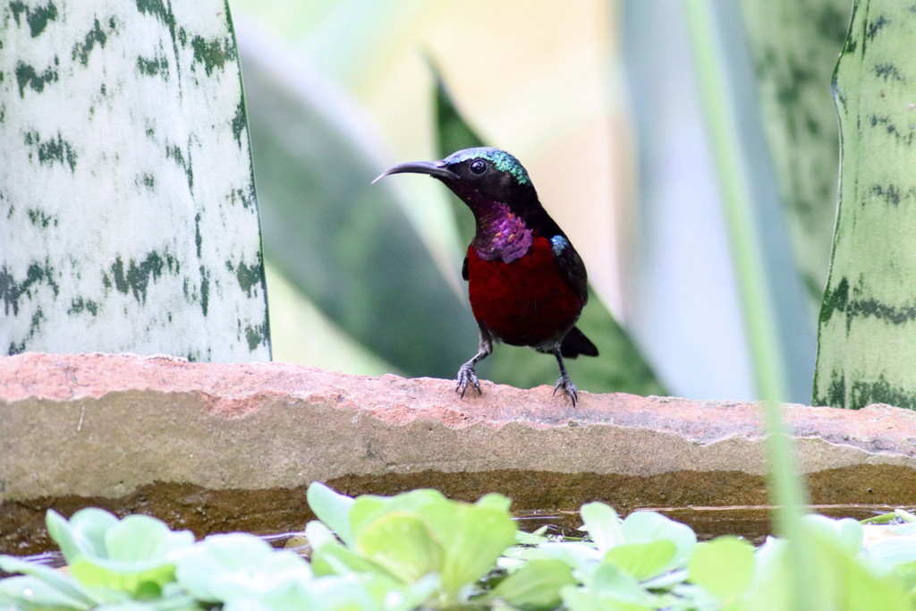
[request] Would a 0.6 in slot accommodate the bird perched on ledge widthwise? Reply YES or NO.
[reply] NO
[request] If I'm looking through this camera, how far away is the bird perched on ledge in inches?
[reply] 12.7 in
